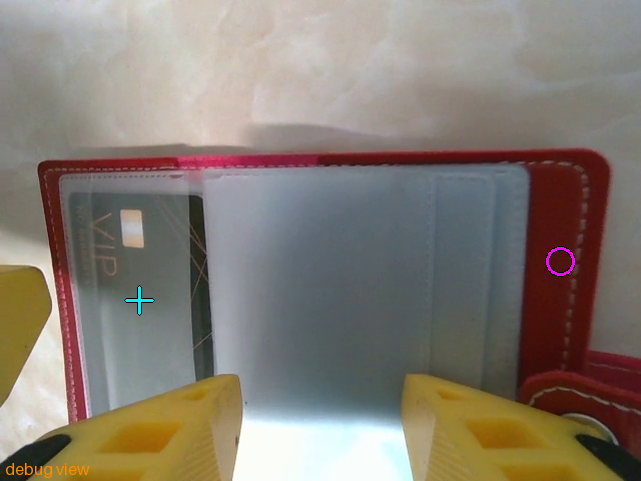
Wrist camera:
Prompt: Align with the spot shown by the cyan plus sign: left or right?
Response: Left

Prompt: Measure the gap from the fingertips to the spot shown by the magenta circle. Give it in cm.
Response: 5.9 centimeters

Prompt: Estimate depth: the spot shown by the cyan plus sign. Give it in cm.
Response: 12.1 centimeters

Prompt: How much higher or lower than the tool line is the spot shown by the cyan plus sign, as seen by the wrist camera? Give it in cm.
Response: Up by 0.4 centimeters

